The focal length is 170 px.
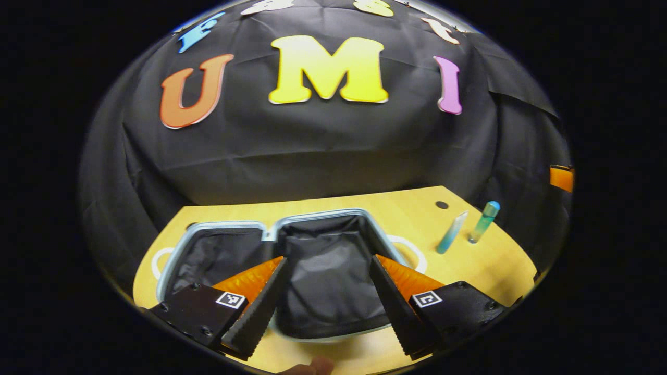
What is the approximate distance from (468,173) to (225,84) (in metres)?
1.02

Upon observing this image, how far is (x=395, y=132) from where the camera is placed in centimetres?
45.4

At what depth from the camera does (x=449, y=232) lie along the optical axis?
27.2cm

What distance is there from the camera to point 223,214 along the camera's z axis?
1.453ft

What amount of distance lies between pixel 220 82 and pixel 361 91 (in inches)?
16.96

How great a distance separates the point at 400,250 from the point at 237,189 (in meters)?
0.50

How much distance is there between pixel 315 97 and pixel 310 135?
0.12m

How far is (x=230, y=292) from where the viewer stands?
0.214 ft

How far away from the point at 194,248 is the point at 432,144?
78.0 centimetres

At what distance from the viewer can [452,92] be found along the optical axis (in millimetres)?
393

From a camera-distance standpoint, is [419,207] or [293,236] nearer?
[293,236]

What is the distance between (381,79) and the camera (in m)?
0.37

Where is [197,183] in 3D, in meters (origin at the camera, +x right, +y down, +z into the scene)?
(-0.457, -0.029, 0.432)

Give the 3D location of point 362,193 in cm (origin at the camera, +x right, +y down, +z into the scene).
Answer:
(10.3, 1.1, 54.7)

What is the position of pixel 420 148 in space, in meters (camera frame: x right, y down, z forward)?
(0.302, -0.162, 0.495)

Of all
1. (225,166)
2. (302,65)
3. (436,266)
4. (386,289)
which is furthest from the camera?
(225,166)

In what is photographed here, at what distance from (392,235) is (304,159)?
1.078 feet

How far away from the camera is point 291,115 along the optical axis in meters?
0.40

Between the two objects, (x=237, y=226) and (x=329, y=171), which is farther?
(x=329, y=171)

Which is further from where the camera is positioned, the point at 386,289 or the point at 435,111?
the point at 435,111

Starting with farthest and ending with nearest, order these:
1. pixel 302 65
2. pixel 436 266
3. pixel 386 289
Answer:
pixel 302 65
pixel 436 266
pixel 386 289

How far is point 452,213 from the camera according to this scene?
0.43 meters

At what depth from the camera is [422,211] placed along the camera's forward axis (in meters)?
0.45
